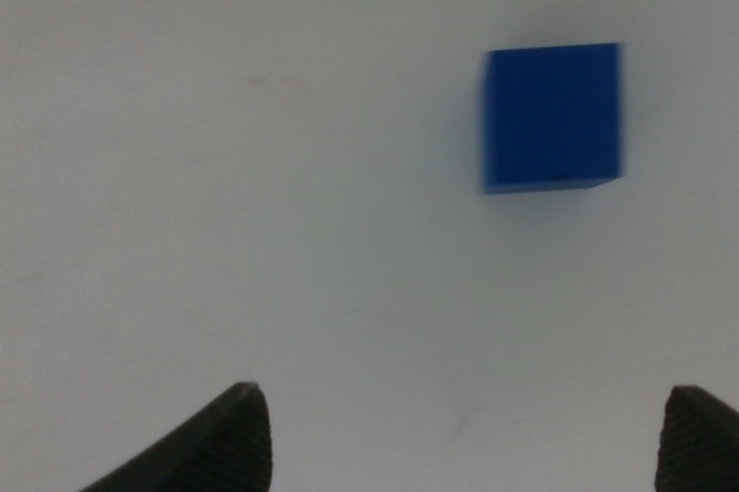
* **the small solid deep-blue cube width, estimated:** 50mm
* **the small solid deep-blue cube depth value:** 242mm
